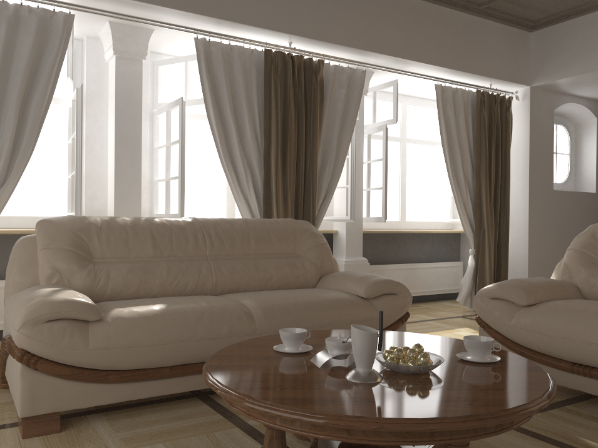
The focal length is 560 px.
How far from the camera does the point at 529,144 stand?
5.76 meters

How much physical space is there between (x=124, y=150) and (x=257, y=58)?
4.02 feet

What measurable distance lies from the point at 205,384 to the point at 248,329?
326 mm

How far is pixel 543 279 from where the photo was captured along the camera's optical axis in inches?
126

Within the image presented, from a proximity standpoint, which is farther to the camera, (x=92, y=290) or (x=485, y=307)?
(x=485, y=307)

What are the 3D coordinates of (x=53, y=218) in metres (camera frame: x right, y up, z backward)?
(-1.34, 0.03, -3.01)

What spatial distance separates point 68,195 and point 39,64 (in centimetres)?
113

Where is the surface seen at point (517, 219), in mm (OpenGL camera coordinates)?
(2300, 43, -5870)

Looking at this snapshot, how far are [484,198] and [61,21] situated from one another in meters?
3.99

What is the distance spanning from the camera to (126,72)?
13.4ft

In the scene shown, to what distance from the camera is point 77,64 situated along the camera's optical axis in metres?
4.36

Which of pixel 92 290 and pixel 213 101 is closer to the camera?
pixel 92 290

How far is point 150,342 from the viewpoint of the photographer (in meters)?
2.43

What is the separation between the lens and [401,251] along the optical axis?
6.03 meters

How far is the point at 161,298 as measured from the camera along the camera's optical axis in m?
2.84

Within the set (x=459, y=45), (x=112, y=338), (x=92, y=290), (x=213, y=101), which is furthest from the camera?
(x=459, y=45)

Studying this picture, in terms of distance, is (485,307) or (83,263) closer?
(83,263)

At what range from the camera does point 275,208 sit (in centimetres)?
419

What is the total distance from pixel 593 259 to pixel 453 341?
140 centimetres

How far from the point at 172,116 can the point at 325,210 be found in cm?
156

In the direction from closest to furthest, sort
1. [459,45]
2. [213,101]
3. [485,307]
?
[485,307] < [213,101] < [459,45]

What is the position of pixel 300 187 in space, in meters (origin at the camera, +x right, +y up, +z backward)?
(0.01, 0.29, -4.41)

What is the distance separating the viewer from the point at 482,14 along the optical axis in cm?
527
